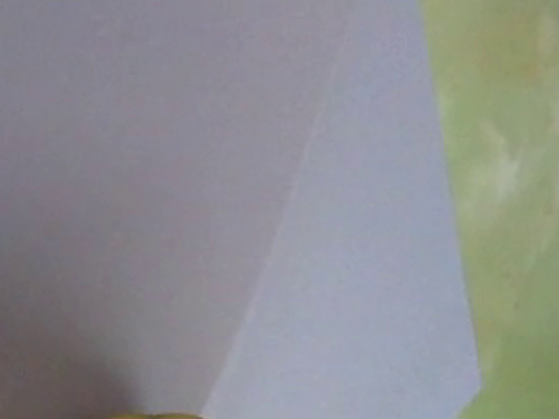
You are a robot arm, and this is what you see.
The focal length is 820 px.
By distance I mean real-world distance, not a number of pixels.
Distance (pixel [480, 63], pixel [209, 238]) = 3 inches
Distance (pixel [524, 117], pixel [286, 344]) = 3 inches
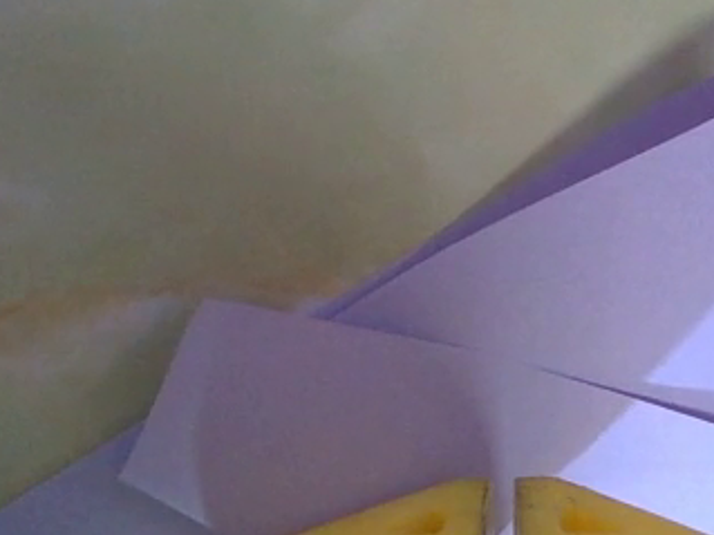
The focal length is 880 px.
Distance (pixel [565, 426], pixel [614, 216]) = 1 inch
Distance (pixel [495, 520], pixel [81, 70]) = 2 inches
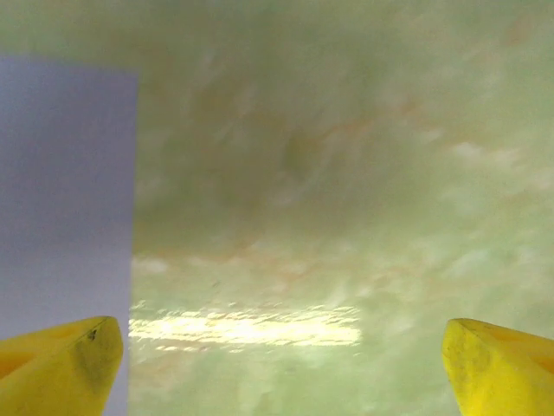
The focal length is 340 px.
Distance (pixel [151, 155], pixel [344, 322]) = 4 inches
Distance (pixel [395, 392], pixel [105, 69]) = 8 inches
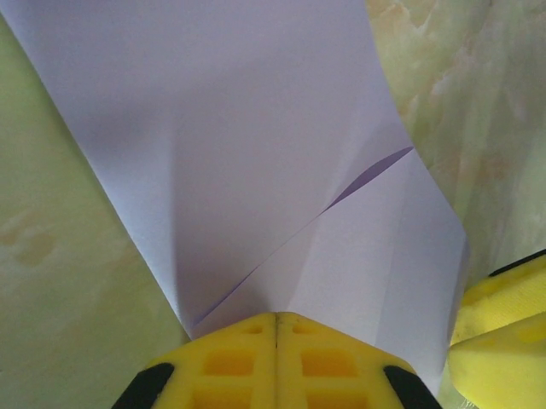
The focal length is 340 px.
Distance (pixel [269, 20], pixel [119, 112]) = 2 inches
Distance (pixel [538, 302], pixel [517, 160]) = 3 inches
